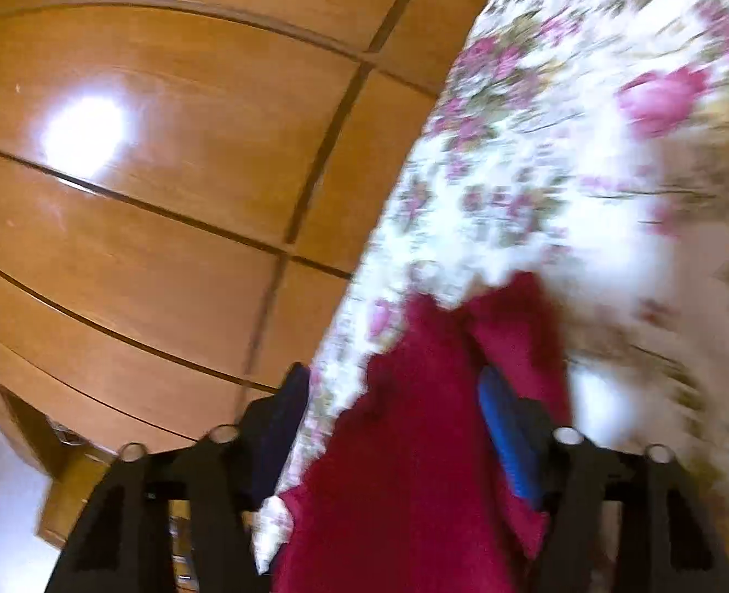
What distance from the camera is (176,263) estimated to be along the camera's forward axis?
25.33 inches

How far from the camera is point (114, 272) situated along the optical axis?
0.636 meters

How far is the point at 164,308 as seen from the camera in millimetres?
699

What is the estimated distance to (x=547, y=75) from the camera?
0.713 feet

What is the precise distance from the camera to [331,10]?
407mm

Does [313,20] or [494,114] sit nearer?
[494,114]

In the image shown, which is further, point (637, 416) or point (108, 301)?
point (108, 301)

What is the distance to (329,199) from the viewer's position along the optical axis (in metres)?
0.600

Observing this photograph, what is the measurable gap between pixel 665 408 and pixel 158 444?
1.368m

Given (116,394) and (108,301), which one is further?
(116,394)

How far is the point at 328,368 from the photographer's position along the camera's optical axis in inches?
22.40

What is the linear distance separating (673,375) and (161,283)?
2.688 ft

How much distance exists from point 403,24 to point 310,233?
1.396ft

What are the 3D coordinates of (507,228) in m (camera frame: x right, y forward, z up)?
(0.102, 0.222, 0.049)

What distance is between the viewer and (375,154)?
0.557m

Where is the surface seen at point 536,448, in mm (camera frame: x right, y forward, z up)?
(43, 72, -40)

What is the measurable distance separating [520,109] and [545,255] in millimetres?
167
